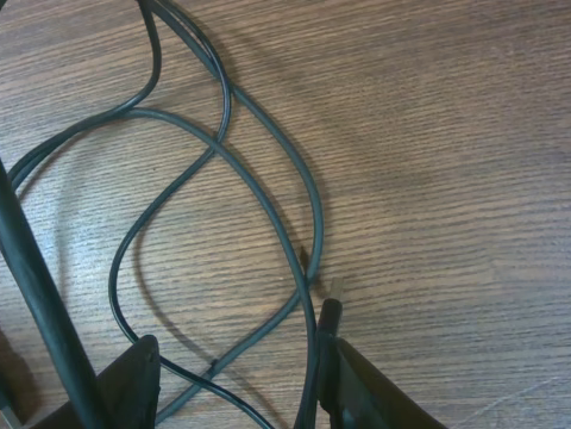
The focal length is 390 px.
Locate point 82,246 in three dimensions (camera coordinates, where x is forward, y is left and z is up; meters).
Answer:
(0.178, 0.098, -0.015)

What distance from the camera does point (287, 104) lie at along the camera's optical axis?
17.5cm

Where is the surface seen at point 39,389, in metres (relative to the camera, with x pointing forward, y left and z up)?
(0.176, 0.120, -0.085)

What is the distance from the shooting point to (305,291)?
16.6 centimetres

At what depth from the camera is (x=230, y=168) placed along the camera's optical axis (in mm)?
175

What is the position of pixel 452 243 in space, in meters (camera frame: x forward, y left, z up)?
(0.168, -0.069, -0.012)

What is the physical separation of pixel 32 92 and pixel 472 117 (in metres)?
0.208

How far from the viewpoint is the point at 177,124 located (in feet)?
0.577

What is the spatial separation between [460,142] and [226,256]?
112 millimetres

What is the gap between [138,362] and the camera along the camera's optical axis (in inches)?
2.87

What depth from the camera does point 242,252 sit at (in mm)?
173

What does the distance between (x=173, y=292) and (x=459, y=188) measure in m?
0.133

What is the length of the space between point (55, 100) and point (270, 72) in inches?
4.29

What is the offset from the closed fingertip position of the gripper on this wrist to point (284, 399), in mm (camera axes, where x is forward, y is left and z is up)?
(75, -10, -46)

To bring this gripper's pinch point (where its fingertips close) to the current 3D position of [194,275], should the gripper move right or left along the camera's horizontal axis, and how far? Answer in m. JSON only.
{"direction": "left", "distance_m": 0.032}

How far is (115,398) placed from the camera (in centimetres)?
6.1

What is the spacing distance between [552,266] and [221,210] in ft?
0.452

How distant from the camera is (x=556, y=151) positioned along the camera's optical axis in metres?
0.167

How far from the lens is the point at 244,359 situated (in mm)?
171

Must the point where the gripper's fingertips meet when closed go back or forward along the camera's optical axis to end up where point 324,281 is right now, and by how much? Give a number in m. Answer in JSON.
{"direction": "forward", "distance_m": 0.076}

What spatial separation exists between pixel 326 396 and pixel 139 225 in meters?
0.118

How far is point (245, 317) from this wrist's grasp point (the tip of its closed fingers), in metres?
0.079
